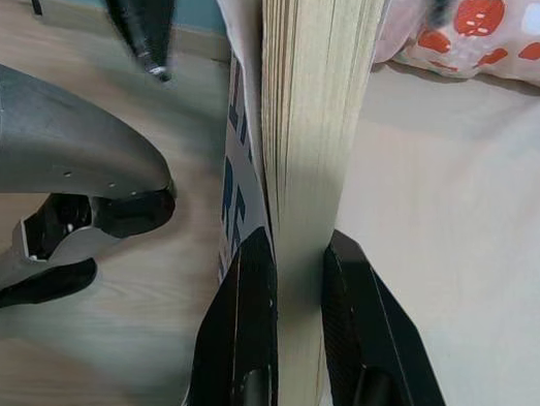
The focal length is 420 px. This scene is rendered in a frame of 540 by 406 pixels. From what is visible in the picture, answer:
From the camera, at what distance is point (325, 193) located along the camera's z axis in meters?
0.089

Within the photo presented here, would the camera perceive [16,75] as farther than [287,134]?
Yes

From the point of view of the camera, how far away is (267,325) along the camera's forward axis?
0.073m

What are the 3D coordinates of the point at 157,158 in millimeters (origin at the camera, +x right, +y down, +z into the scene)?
(-113, -45, 419)

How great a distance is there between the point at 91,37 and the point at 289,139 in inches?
37.63

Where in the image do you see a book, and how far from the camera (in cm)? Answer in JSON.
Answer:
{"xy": [317, 96], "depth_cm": 8.1}

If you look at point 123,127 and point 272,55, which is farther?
point 123,127

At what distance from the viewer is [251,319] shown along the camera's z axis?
74 millimetres

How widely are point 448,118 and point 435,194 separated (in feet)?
0.312

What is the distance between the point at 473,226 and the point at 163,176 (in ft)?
0.932

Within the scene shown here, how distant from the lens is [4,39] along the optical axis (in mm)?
832

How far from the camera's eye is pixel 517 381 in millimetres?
258

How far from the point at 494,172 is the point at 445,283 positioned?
0.419 feet

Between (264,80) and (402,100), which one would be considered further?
(402,100)

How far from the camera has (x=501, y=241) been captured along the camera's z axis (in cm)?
31.0

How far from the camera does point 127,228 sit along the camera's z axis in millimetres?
438

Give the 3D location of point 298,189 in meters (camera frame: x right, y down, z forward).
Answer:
(0.006, -0.003, 0.087)

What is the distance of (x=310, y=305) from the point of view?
0.099 metres
